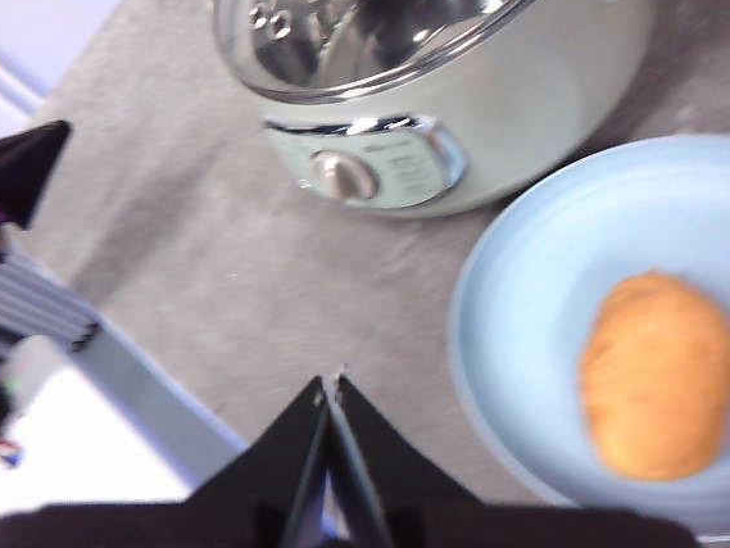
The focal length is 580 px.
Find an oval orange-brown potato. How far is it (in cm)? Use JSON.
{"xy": [654, 367], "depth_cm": 24.1}
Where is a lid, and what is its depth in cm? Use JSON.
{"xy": [307, 37], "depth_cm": 40.5}
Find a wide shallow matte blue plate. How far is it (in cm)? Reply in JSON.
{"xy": [640, 207], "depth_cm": 32.4}
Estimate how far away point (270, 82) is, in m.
0.331
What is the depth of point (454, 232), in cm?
37.9
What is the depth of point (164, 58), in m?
0.650
